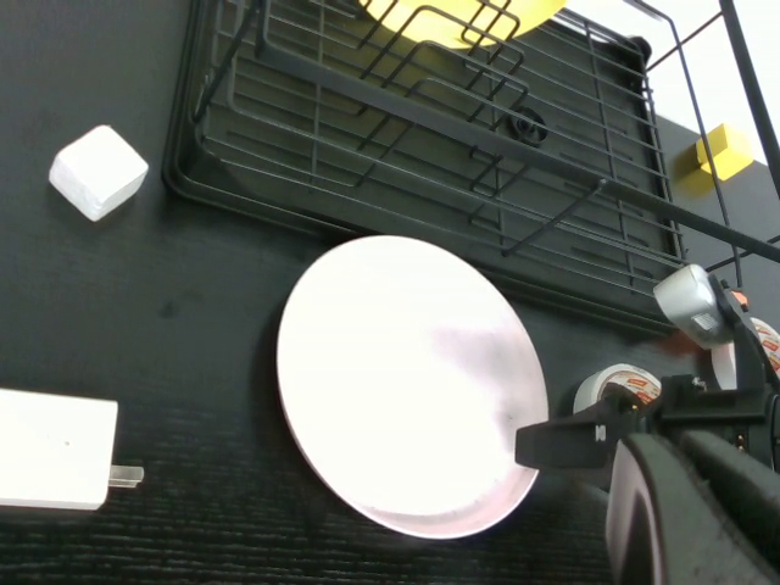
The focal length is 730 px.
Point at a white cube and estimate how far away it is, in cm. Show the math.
Position in the image: (98, 172)
Edge pixels: (68, 201), (127, 142)
Size in the image = sqrt((127 - 68)**2 + (201 - 142)**2) = 83 px
Physical size ~ 4.7 cm
Depth = focal length * physical size / size in the image = 730 * 4.7 / 83 = 41.3 cm
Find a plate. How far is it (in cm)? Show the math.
Position in the image: (408, 384)
Edge pixels: (412, 239), (412, 535)
Size in the image = 535 - 239 = 296 px
Physical size ~ 19.5 cm
Depth = focal length * physical size / size in the image = 730 * 19.5 / 296 = 48.1 cm
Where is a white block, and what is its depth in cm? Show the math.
Position in the image: (55, 450)
Edge pixels: (68, 508), (73, 397)
Size in the image = sqrt((73 - 68)**2 + (508 - 397)**2) = 111 px
Physical size ~ 5.0 cm
Depth = focal length * physical size / size in the image = 730 * 5.0 / 111 = 32.9 cm
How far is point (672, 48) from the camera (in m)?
0.754
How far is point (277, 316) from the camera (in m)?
0.455
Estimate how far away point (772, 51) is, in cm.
72.7
